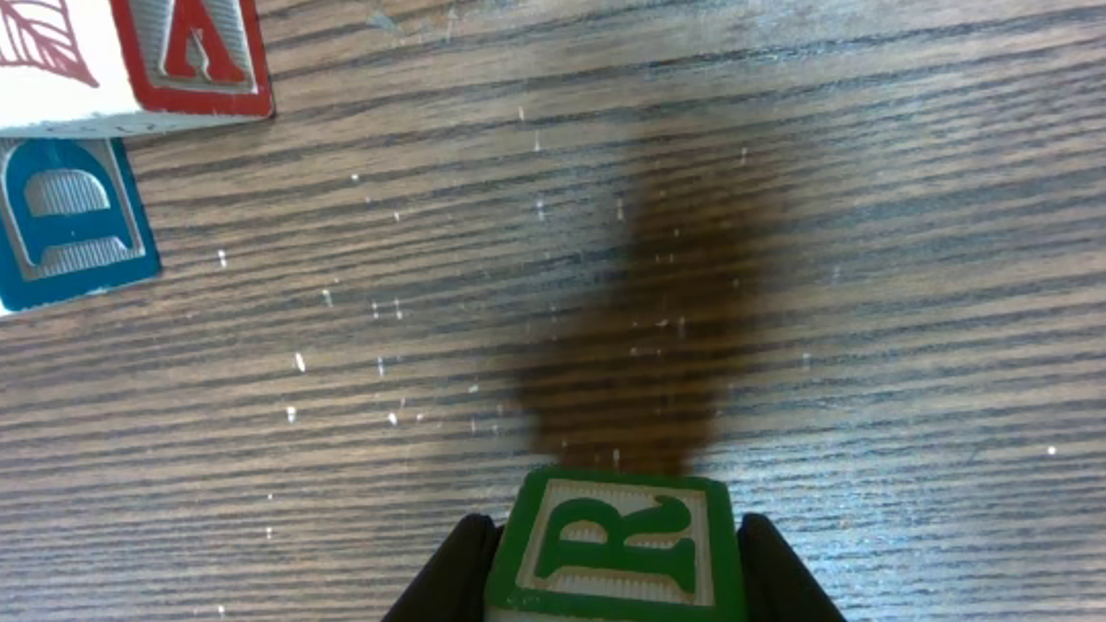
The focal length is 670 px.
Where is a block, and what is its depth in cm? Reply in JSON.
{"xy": [616, 596], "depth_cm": 7.4}
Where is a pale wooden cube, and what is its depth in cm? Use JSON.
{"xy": [48, 240], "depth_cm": 9.9}
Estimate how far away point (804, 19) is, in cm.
9.5
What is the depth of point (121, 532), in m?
0.137
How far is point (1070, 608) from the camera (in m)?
0.113
